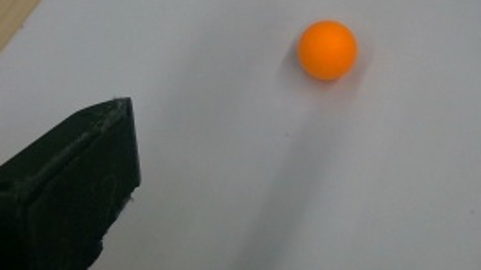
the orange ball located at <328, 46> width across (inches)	1.5
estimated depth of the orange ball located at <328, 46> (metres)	0.250
